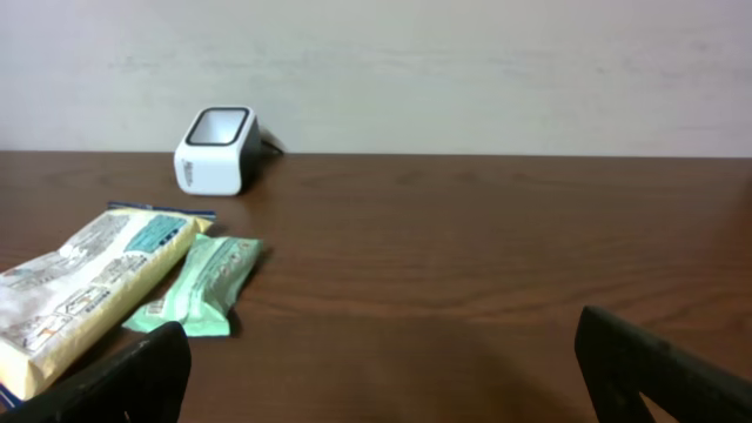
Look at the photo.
[request] Sliding the pale green pouch @ (200, 299) straight sideways out of the frame, which way is the longer trip, right or left?
[reply] right
[request] With x increasing to the right across the image, is the x-coordinate of the pale green pouch @ (200, 299) less than that of the packet @ (68, 293)?
[reply] no
[request] Would cropping away the right half of the photo leave the packet @ (68, 293) in it?
[reply] yes
